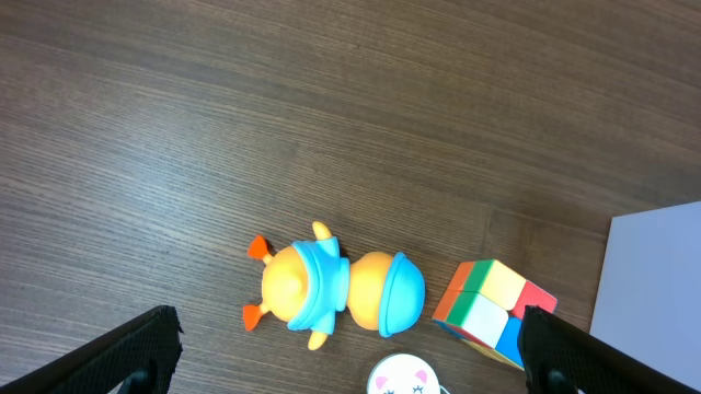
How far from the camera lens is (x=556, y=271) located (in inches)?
11.19

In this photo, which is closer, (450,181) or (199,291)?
(199,291)

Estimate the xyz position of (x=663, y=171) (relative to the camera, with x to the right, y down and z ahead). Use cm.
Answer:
(28.5, -2.4, 32.1)

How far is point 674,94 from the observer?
1.128ft

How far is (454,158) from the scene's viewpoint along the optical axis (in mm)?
296

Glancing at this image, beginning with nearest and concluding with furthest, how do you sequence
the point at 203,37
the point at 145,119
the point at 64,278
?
the point at 64,278
the point at 145,119
the point at 203,37

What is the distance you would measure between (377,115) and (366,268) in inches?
5.27

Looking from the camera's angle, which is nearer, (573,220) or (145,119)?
(145,119)

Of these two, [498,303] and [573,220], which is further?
[573,220]

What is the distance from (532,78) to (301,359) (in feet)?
1.021

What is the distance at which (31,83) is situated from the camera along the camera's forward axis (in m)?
0.265

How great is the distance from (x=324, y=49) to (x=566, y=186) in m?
0.239

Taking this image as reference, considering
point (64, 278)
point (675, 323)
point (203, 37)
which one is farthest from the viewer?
point (203, 37)

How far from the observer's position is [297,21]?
30.8cm

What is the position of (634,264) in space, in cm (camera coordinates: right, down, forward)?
(21.0, 4.9, 26.0)

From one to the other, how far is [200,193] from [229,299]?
8.0cm

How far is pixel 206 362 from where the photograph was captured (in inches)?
9.27

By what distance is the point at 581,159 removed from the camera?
31.2cm

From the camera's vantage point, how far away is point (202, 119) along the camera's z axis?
0.905ft

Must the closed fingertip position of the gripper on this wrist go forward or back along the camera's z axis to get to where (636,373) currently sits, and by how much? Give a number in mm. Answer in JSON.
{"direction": "back", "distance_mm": 35}

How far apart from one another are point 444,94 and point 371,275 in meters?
0.177

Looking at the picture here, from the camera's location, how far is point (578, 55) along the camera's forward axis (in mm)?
340

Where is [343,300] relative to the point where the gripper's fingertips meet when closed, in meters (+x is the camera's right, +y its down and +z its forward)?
(-0.004, 0.032, 0.131)

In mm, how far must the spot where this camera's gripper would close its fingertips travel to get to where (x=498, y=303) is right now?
159

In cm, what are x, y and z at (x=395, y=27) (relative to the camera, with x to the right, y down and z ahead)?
(4.1, -15.3, 32.0)

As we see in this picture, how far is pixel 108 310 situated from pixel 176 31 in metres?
0.221

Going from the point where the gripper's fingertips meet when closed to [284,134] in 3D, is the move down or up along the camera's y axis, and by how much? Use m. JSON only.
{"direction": "up", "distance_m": 0.084}
